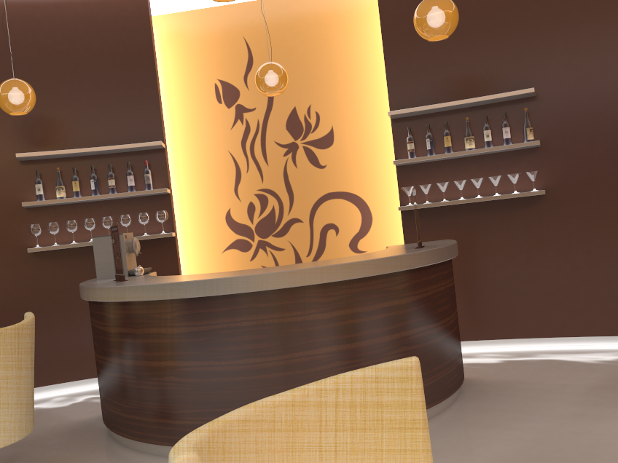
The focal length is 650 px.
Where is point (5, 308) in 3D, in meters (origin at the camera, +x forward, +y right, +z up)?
(5.91, -2.82, -0.71)

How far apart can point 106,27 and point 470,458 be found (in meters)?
5.06

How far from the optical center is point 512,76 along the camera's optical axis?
19.1ft

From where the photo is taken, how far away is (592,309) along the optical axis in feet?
18.6

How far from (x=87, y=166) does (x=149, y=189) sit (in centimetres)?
65

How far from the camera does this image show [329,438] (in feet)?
4.82

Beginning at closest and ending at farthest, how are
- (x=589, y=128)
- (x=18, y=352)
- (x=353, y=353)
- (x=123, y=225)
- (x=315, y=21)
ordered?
(x=18, y=352), (x=353, y=353), (x=589, y=128), (x=123, y=225), (x=315, y=21)

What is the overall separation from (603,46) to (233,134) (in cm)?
363

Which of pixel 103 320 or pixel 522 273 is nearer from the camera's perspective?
pixel 103 320

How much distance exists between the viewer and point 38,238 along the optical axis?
603cm

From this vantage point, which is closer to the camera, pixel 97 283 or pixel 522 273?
pixel 97 283

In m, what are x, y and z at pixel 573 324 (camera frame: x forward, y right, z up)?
(5.74, 2.32, -0.81)

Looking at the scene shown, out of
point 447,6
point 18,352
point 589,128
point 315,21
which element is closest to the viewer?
point 18,352

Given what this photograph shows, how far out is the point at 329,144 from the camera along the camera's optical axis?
22.8 feet

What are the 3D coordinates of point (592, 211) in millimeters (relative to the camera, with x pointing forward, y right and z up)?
(5632, 2423, 171)

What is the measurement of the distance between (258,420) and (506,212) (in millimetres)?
4938

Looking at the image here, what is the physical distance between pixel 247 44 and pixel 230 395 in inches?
172

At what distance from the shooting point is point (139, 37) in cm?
625

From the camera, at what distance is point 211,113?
7023 mm

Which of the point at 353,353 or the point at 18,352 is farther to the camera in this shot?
the point at 353,353

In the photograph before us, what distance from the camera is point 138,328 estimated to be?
13.1ft

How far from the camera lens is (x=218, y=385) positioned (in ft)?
12.4

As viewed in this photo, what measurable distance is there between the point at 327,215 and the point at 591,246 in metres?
2.60
